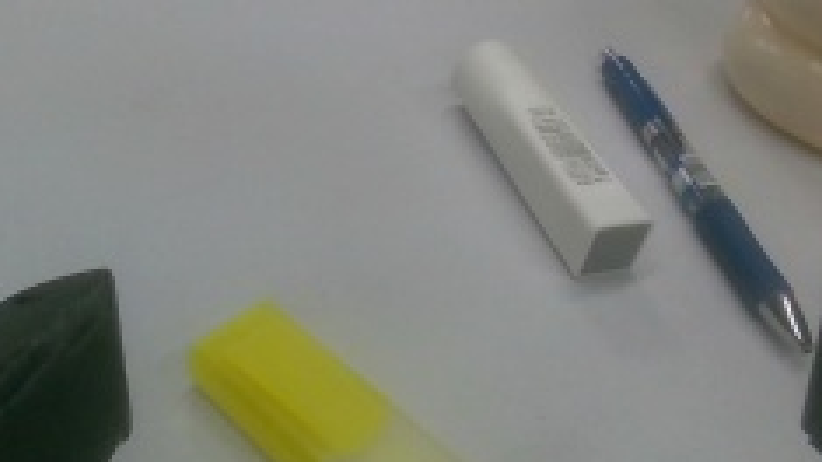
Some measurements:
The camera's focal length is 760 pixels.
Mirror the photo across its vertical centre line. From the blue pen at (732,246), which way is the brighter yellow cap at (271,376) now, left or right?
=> right
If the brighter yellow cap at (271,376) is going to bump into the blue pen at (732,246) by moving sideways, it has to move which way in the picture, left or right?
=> right
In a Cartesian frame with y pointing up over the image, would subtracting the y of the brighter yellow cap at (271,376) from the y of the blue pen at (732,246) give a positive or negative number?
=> positive
